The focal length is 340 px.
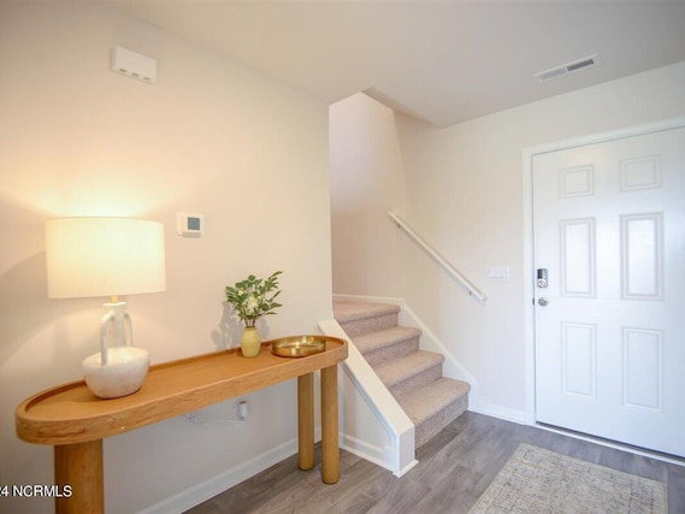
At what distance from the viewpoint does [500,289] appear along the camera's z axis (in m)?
2.80

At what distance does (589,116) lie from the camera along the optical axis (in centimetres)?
238

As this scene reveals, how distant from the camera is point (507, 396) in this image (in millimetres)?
2750

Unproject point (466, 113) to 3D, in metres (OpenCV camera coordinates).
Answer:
(1.05, -1.21, 2.84)

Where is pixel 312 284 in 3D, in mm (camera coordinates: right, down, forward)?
(-216, 202, 2472)

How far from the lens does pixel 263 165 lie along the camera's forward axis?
2.18 m

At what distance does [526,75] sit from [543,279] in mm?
1464

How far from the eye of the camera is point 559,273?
2.52 metres

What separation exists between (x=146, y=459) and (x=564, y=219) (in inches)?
118

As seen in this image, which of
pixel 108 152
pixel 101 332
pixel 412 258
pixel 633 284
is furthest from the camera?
pixel 412 258

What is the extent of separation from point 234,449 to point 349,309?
152cm

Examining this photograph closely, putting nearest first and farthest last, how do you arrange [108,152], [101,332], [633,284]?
[101,332], [108,152], [633,284]

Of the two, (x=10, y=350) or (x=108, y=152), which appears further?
(x=108, y=152)

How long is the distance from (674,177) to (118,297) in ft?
10.6

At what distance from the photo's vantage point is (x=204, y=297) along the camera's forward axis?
1879 mm

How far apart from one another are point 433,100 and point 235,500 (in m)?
2.91

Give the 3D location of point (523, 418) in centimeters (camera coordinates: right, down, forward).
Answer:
(143, 128, 265)

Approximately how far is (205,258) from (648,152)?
2852 mm

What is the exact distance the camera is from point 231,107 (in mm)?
2026

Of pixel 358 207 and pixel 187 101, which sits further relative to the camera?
pixel 358 207

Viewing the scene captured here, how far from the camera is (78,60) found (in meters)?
1.50

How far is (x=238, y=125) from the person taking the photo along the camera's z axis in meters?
2.06

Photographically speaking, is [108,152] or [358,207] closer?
[108,152]
